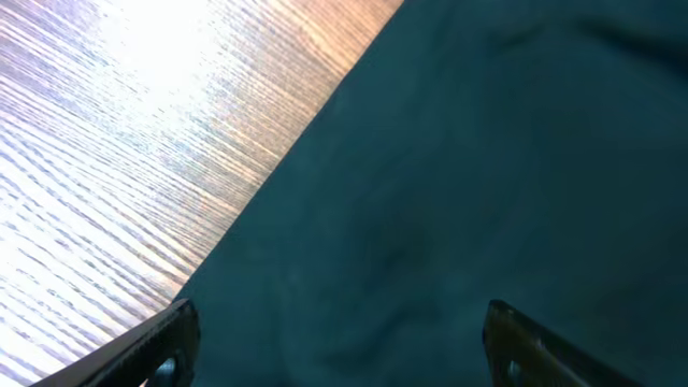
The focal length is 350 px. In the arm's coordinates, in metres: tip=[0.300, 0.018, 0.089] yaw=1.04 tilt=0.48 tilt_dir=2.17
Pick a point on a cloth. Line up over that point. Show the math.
Cloth: at (476, 183)
Going straight down, the gripper lands at: (303, 250)
Offset right in the image ≈ 0.105 m
Offset up in the image ≈ 0.038 m
Image right, in the arm's axes = (cos(yaw), sin(yaw)) = (cos(1.04), sin(1.04)) = (0.506, 0.862)
Image up, in the arm's axes = (-sin(yaw), cos(yaw)) = (-0.862, 0.506)
Move = offset right · image right + offset up · image up = 0.105 · (0.506, 0.862) + 0.038 · (-0.862, 0.506) = (0.020, 0.110) m
New position = tip + move = (0.300, 0.018) + (0.020, 0.110) = (0.320, 0.128) m
Distance to move = √(0.020² + 0.110²) = 0.112 m
Lined up to begin with (within 0.02 m)? 0.112 ≥ 0.02, so no
